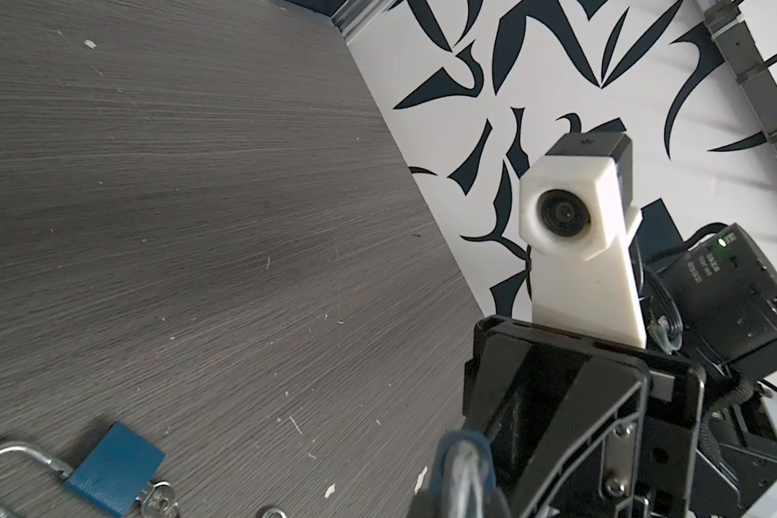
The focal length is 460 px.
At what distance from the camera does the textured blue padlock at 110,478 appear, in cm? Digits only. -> 26
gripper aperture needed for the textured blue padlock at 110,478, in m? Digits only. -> 0.03
